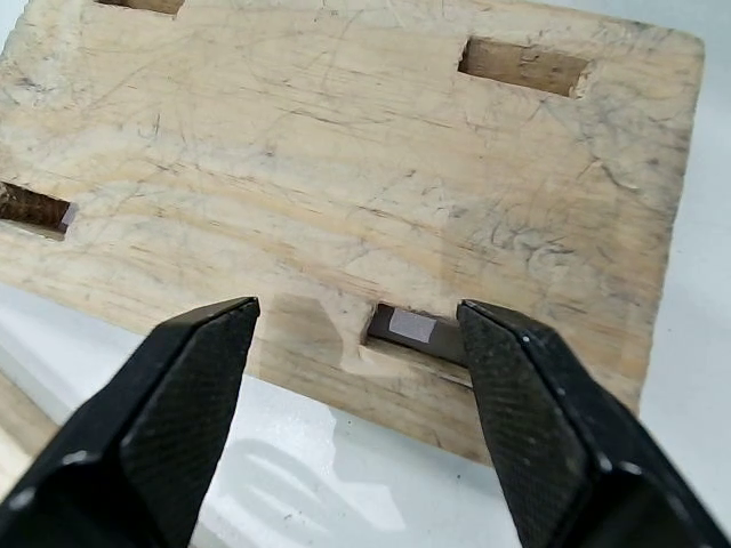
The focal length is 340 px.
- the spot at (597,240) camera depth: 10.0 centimetres
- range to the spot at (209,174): 11.8 centimetres
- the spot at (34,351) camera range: 14.7 centimetres
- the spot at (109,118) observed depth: 12.6 centimetres
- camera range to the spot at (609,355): 9.3 centimetres
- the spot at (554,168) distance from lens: 10.6 centimetres
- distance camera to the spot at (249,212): 11.5 centimetres
